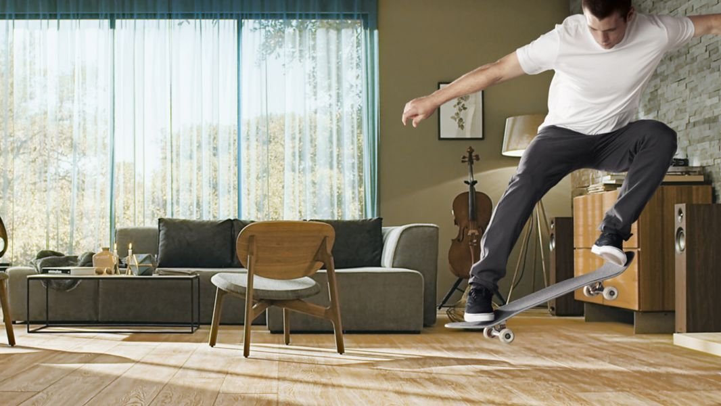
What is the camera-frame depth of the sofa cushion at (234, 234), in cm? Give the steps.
Opposite edges: (245, 220), (232, 267)
Actual size across the view ≈ 34.8 cm
Size in pixels = √((245 − 232)² + (267 − 220)²) = 49 px
Focal length ≈ 920 px
Depth = focal length × actual size ÷ size in pixels = 920 × 34.8 ÷ 49 = 653.4 cm
